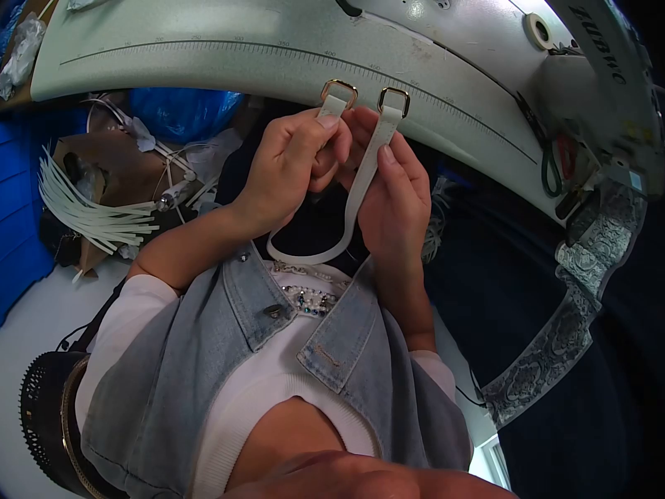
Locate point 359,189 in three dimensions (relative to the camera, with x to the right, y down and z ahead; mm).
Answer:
(25, -54, 228)

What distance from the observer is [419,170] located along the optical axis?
0.666 feet

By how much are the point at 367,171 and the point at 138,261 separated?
287 millimetres

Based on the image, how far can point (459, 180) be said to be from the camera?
2.646 ft

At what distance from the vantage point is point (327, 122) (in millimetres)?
164

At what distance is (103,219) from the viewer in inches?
21.92

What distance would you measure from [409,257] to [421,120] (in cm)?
16.1

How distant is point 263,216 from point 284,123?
0.235 feet

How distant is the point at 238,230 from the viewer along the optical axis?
205 mm

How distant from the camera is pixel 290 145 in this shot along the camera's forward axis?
0.160 meters

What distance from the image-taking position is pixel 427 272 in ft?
3.657

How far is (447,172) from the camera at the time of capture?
2.550ft

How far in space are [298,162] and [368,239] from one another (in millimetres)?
111

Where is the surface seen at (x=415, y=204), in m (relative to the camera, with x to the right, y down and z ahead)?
(0.067, -0.036, 0.197)

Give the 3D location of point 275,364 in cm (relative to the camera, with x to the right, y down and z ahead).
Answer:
(-4.8, 10.0, 20.2)

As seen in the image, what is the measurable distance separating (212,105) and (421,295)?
83.3cm

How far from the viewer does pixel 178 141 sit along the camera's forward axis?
791 millimetres

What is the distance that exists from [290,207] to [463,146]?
0.241 meters
